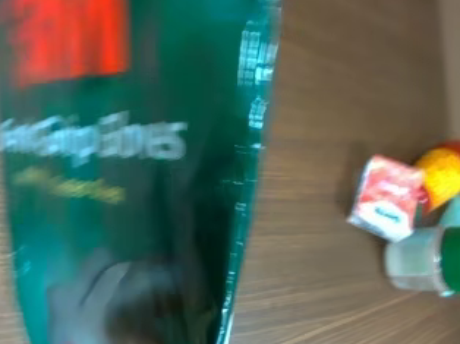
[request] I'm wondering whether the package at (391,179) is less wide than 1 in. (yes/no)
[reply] No.
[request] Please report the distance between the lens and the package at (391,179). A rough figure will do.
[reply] 18 in.
